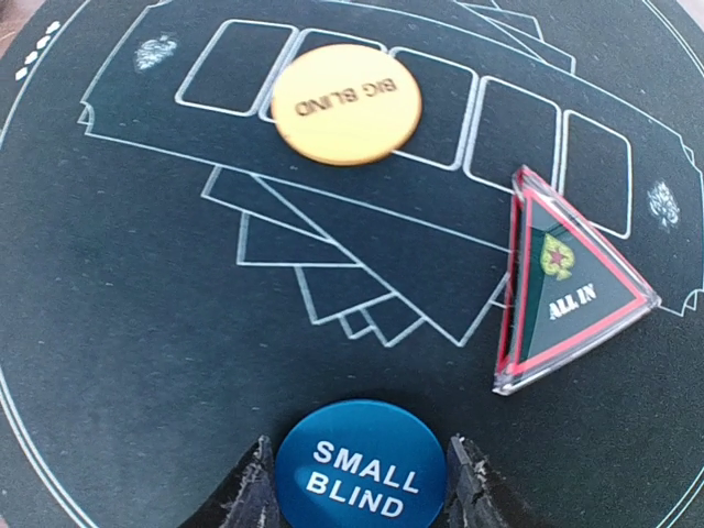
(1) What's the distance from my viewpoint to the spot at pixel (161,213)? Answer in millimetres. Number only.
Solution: 110
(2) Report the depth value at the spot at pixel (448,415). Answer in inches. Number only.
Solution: 3.9
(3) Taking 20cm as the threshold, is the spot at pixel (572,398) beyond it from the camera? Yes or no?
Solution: No
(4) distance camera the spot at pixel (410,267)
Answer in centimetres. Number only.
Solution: 10.8
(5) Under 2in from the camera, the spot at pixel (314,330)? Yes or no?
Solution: No
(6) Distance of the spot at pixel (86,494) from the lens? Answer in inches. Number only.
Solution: 3.5
